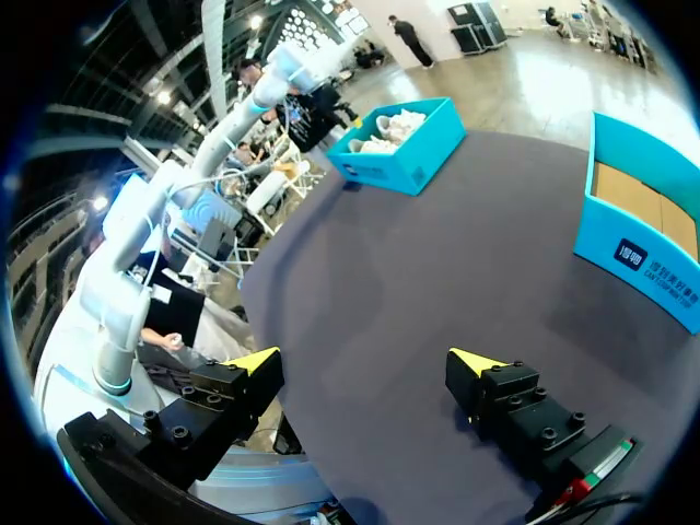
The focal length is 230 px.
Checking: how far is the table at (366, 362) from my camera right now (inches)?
Roughly 16.8 in.
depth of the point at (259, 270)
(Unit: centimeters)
Roughly 90.7 cm.
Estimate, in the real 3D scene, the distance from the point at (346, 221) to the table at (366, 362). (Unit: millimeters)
Roughly 434 mm.
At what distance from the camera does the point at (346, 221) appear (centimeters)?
Roughly 70.1 cm.
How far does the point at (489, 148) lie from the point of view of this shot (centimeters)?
Roughly 51.1 cm.
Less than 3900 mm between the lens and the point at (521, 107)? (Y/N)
Y.
